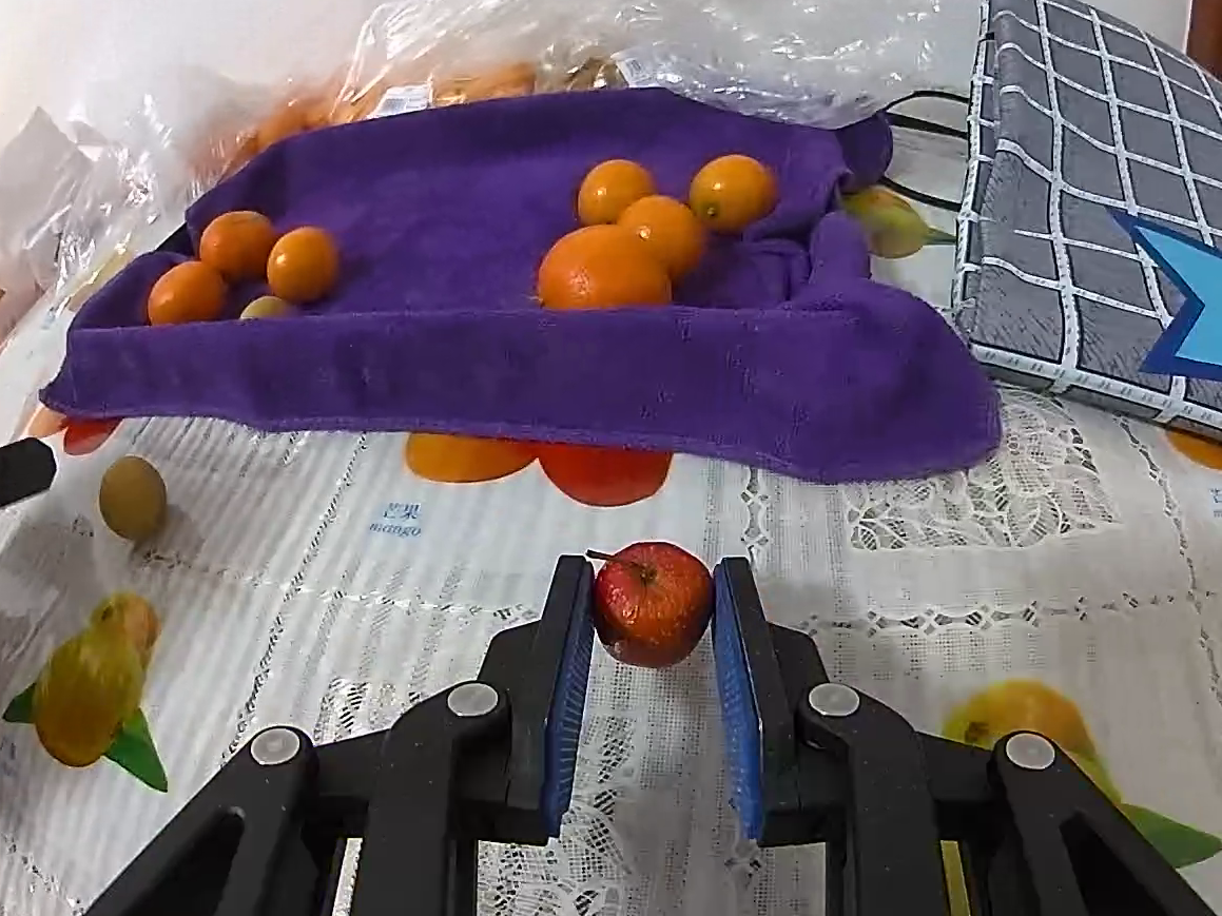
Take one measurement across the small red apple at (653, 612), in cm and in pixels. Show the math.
Physical size ≈ 2.3 cm
Edge pixels: (653, 542), (653, 667)
Size in pixels = 667 - 542 = 125 px
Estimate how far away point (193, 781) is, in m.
0.113
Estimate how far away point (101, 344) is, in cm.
20.4
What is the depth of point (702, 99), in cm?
29.5
